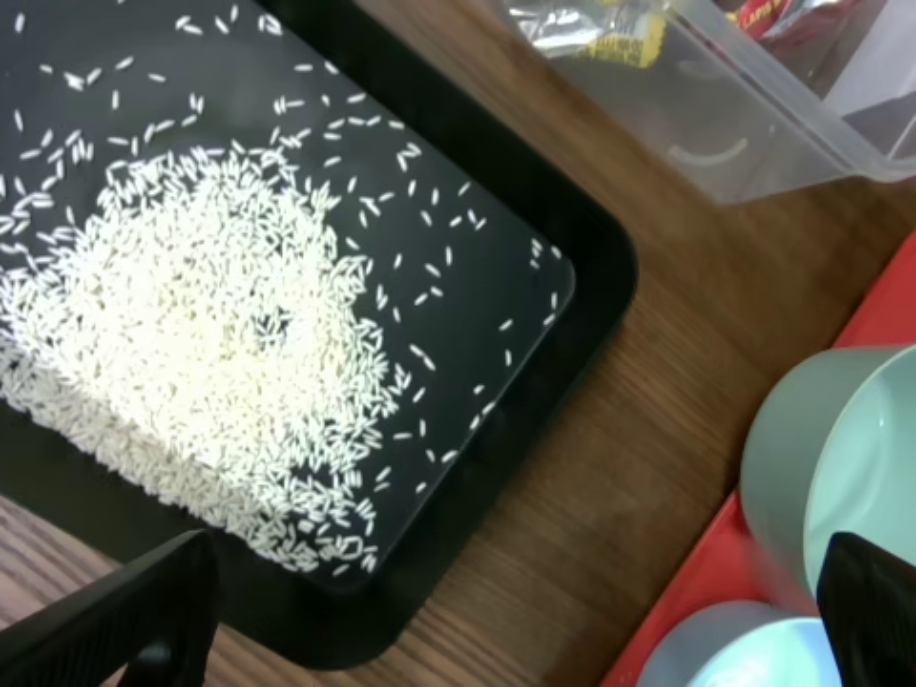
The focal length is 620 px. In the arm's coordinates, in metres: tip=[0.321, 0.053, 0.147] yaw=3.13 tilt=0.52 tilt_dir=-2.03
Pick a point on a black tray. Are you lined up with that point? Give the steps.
Black tray: pixel (327, 623)
Where the gripper would land: (428, 433)
Error right in the picture: about -0.037 m
Error up in the picture: about -0.067 m
Picture right, in the arm's axes = (cos(yaw), sin(yaw)) = (cos(3.13), sin(3.13)) = (-1.000, 0.012)
Picture up, in the arm's axes = (-sin(yaw), cos(yaw)) = (-0.012, -1.000)
Move = error right * picture right + error up * picture up = -0.037 * (-1.000, 0.012) + (-0.067) * (-0.012, -1.000) = (0.038, 0.067) m
Target = tip + move = (0.321, 0.053) + (0.038, 0.067) = (0.359, 0.120) m
Length of the move = sqrt(0.038^2 + 0.067^2) = 0.077 m
Lined up (within 0.02 m)? 0.077 >= 0.02, so no
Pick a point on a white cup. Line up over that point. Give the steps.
White cup: pixel (874, 445)
Where the gripper would land: (428, 433)
Error right in the picture: about 0.212 m
Error up in the picture: about -0.011 m
Picture right, in the arm's axes = (cos(yaw), sin(yaw)) = (cos(3.13), sin(3.13)) = (-1.000, 0.012)
Picture up, in the arm's axes = (-sin(yaw), cos(yaw)) = (-0.012, -1.000)
Move = error right * picture right + error up * picture up = 0.212 * (-1.000, 0.012) + (-0.011) * (-0.012, -1.000) = (-0.212, 0.014) m
Target = tip + move = (0.321, 0.053) + (-0.212, 0.014) = (0.109, 0.067) m
Length of the move = sqrt((-0.212)^2 + 0.014^2) = 0.212 m
Lined up before the move (within 0.02 m)? 0.212 >= 0.02, so no
